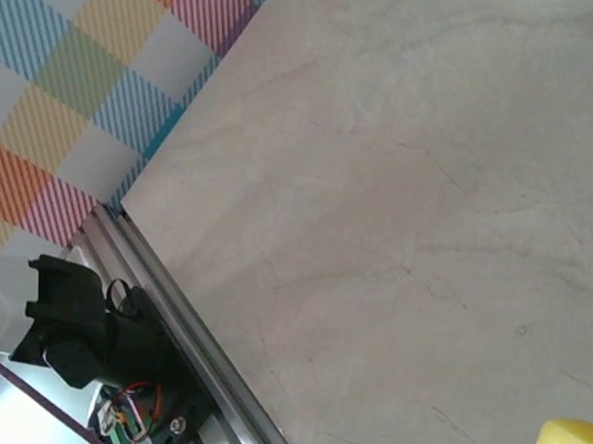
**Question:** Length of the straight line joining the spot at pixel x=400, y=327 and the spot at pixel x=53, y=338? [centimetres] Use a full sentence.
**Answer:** The distance separating the spot at pixel x=400, y=327 and the spot at pixel x=53, y=338 is roughly 26 centimeters.

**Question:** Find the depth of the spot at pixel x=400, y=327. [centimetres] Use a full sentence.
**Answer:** The camera is separated from the spot at pixel x=400, y=327 by 37 centimeters.

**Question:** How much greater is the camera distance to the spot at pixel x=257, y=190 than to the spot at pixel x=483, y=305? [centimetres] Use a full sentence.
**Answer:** Subtracting the depth of the spot at pixel x=483, y=305 from that of the spot at pixel x=257, y=190 gives 19 centimeters.

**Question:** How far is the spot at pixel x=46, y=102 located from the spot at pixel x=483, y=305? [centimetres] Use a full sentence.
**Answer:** From the spot at pixel x=46, y=102 to the spot at pixel x=483, y=305 it is 56 centimeters.

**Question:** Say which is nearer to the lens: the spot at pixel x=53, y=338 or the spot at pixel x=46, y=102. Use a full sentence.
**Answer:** Of the spot at pixel x=46, y=102 and the spot at pixel x=53, y=338, the one nearer the lens is the spot at pixel x=53, y=338.

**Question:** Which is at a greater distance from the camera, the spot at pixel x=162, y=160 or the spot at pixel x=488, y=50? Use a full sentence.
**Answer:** Of the spot at pixel x=162, y=160 and the spot at pixel x=488, y=50, the one farther from the camera is the spot at pixel x=162, y=160.

